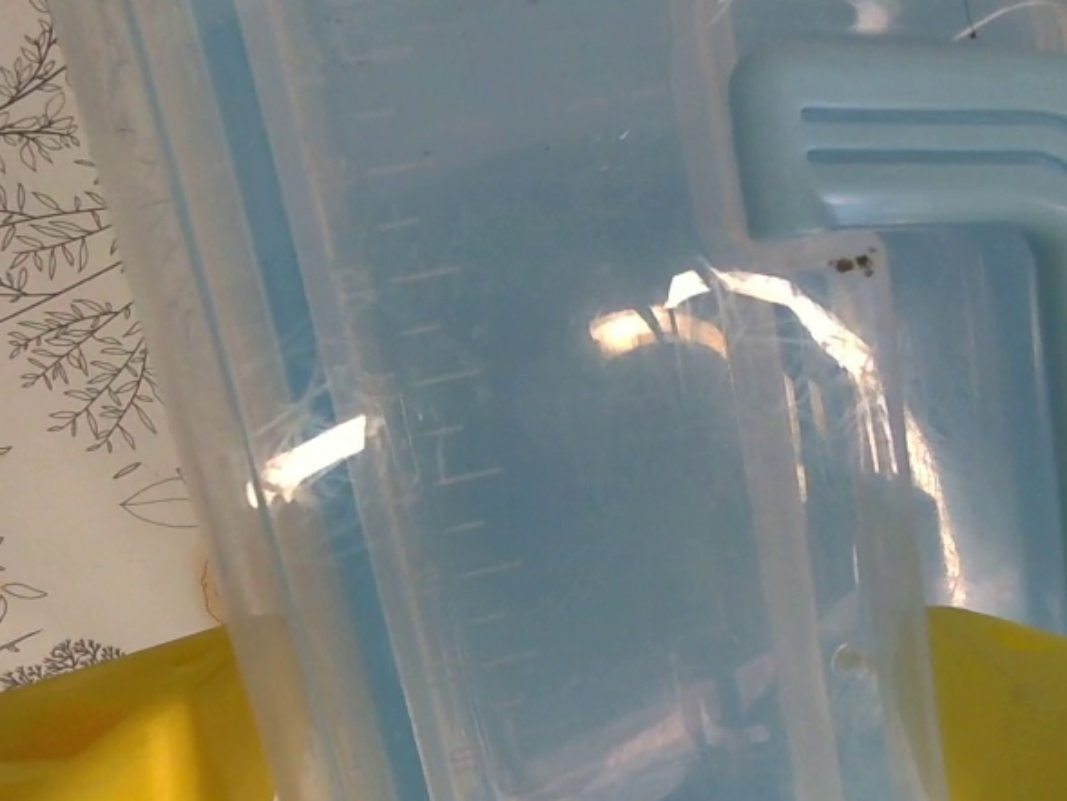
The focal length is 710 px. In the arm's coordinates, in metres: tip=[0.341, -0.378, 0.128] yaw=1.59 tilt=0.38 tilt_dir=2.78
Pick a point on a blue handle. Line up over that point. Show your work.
Blue handle: pixel (1013, 136)
Spot straight below the gripper: (541, 480)
Error right in the image ≈ 0.142 m
Error up in the image ≈ 0.096 m
Image right, in the arm's axes = (cos(yaw), sin(yaw)) = (cos(1.59), sin(1.59)) = (-0.019, 1.000)
Image up, in the arm's axes = (-sin(yaw), cos(yaw)) = (-1.000, -0.019)
Move = error right * image right + error up * image up = 0.142 * (-0.019, 1.000) + 0.096 * (-1.000, -0.019) = (-0.099, 0.140) m
New position = tip + move = (0.341, -0.378) + (-0.099, 0.140) = (0.242, -0.238) m
Distance to move = sqrt((-0.099)^2 + 0.140^2) = 0.171 m
Lined up before moving (within 0.02 m)? 0.171 >= 0.02, so no
